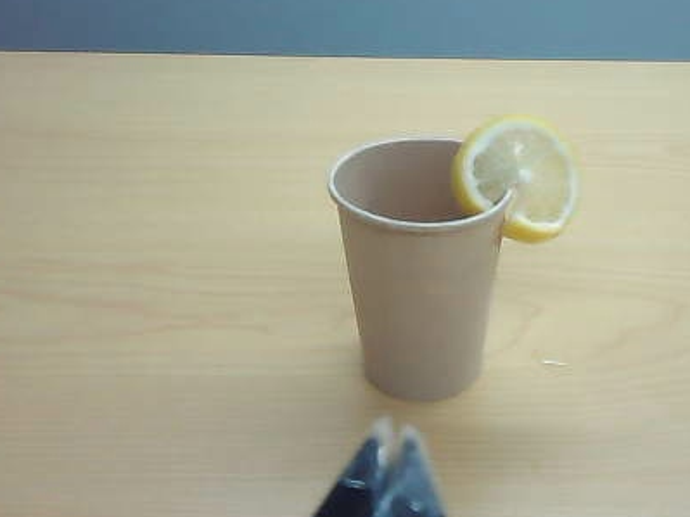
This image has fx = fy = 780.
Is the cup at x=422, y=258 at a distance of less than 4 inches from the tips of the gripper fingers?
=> no
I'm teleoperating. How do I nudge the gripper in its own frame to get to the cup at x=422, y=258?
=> left: 0.3 inches / down: 3.7 inches / forward: 6.7 inches
